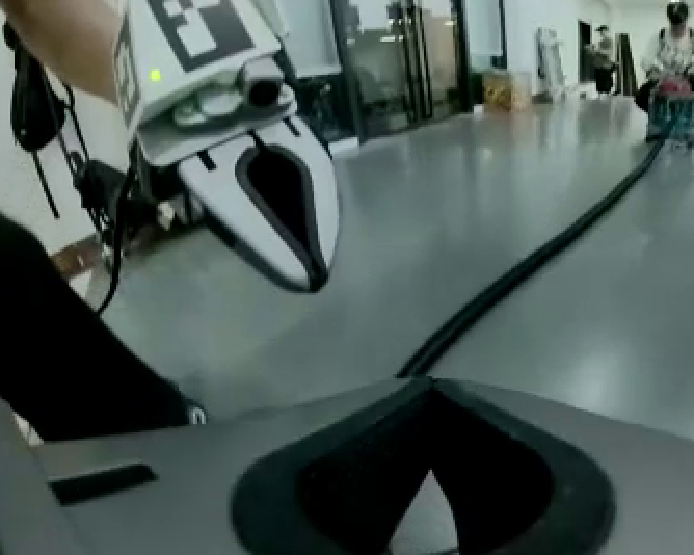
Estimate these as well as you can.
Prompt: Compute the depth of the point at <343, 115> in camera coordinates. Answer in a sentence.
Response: The point at <343, 115> has a depth from the camera of 99.4 in.

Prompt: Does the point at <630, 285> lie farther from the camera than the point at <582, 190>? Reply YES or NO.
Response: NO.

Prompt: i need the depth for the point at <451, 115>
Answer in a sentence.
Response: Along the camera's viewing axis, the point at <451, 115> is 123.5 in out.

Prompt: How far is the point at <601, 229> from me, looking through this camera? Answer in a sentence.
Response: The camera's distance to the point at <601, 229> comes out to 31.4 in.

